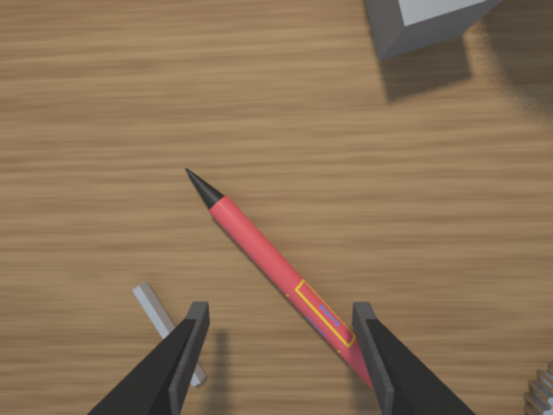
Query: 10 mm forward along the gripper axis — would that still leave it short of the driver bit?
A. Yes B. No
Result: A
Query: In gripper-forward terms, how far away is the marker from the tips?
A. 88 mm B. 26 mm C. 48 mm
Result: B
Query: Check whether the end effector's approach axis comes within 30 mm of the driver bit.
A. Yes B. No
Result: B
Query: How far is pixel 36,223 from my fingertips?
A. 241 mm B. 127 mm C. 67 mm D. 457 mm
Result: B
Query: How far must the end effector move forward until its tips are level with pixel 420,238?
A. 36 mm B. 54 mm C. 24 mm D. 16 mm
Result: A
